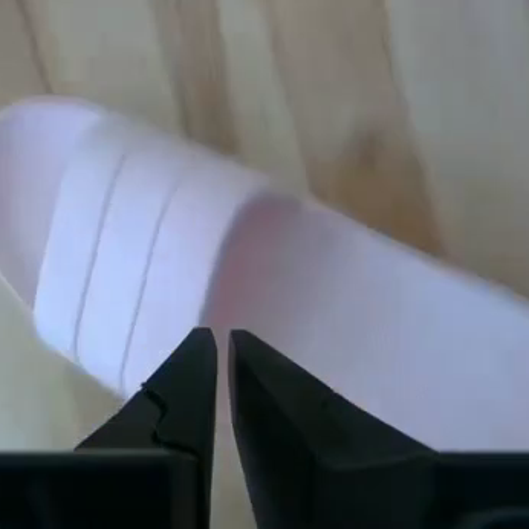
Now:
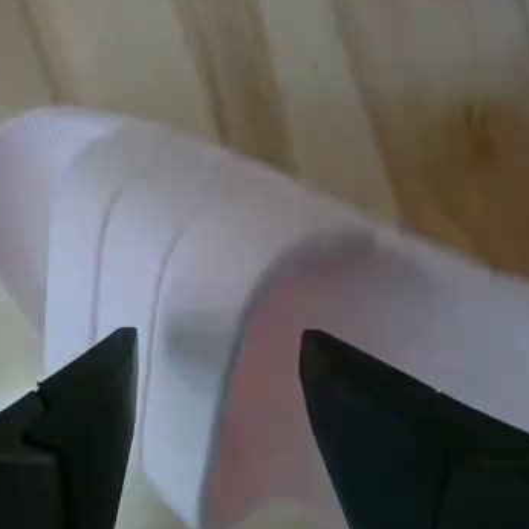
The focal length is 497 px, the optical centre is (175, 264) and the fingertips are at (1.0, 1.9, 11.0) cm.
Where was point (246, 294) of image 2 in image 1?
[216, 246]
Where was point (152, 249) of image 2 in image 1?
[150, 209]
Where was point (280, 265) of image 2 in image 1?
[237, 221]
